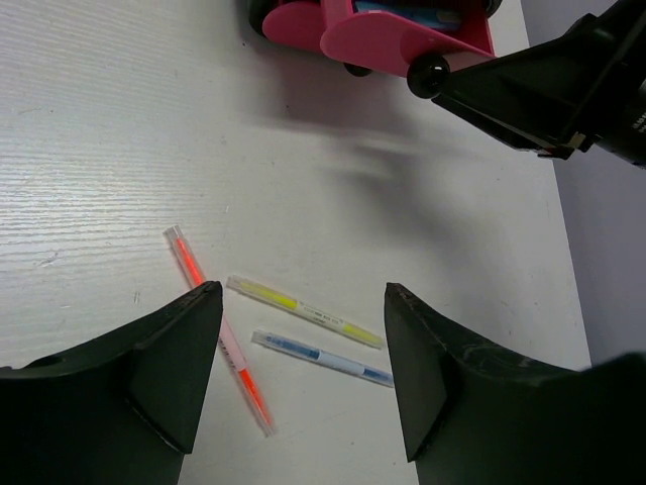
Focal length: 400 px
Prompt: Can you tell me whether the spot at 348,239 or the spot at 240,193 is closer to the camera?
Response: the spot at 240,193

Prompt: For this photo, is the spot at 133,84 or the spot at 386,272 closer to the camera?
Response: the spot at 133,84

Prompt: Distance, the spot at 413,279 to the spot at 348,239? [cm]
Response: 8.8 cm

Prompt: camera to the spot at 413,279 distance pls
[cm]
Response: 38.4 cm

